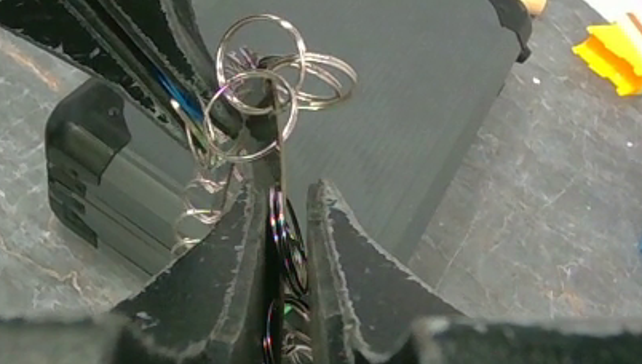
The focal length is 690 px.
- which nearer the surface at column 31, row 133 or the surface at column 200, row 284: The surface at column 200, row 284
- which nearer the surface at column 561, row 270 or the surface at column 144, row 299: The surface at column 144, row 299
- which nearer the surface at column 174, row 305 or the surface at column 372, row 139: The surface at column 174, row 305
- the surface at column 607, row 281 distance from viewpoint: 0.533 m
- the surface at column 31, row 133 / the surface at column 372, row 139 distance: 0.244 m
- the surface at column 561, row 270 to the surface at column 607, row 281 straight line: 0.038 m
